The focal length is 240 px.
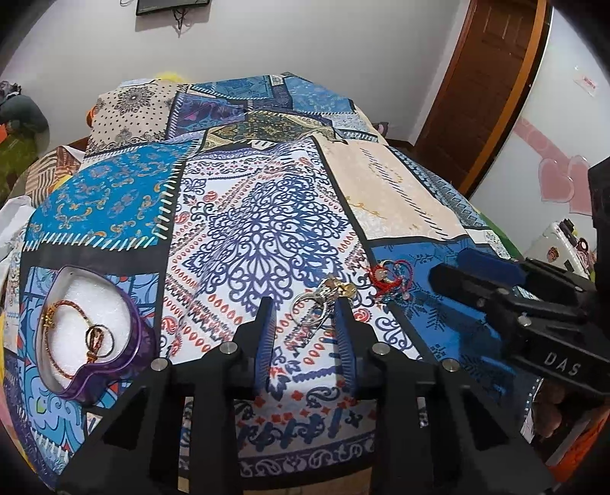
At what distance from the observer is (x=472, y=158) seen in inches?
50.84

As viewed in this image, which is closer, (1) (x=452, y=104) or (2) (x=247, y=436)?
(2) (x=247, y=436)

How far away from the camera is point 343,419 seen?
7.9cm

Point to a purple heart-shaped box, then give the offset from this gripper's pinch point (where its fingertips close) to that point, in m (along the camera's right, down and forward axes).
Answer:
(114,335), offset (-0.118, 0.021, -0.030)

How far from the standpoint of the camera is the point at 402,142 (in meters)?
1.985

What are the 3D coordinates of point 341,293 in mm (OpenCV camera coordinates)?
(22, 29, 139)

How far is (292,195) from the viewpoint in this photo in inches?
7.28

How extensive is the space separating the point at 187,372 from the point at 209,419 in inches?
0.88

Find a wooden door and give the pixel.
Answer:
(492, 75)

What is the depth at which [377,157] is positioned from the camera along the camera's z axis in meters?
0.340

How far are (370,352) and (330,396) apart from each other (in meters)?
0.035

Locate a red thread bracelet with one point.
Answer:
(393, 278)

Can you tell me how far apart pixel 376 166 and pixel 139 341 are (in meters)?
0.335

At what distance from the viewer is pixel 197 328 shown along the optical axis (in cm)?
11.0

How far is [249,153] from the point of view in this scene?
0.884 feet

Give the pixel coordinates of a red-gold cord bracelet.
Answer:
(57,324)

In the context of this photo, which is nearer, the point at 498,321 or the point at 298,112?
the point at 498,321

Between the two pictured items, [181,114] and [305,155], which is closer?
[305,155]

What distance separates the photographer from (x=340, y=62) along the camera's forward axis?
1194 mm

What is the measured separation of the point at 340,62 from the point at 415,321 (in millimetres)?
1667

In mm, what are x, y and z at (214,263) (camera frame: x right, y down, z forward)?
(-60, 12, 147)
